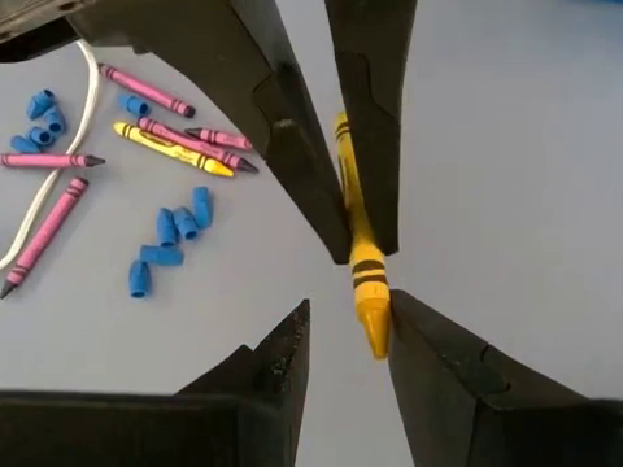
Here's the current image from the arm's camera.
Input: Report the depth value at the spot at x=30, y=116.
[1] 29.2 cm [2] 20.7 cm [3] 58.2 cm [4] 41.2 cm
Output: 1
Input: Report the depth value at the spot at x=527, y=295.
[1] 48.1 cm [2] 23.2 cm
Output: 2
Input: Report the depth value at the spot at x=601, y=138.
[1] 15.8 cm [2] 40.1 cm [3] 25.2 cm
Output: 3
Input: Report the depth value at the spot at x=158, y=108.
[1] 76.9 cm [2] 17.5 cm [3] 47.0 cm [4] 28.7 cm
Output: 4
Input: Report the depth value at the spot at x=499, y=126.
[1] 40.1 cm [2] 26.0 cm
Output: 2
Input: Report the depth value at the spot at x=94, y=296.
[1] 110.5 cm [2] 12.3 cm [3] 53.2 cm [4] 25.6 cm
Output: 4
